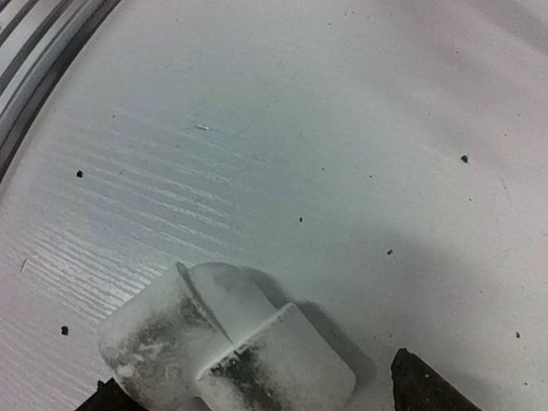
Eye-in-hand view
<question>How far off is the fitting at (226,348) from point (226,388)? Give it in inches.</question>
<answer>about 0.4 in</answer>
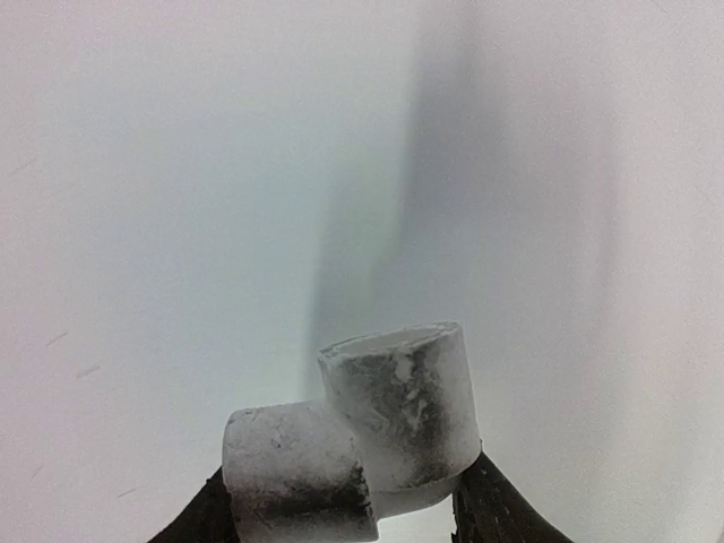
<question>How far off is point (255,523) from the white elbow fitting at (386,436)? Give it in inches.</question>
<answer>about 1.3 in</answer>
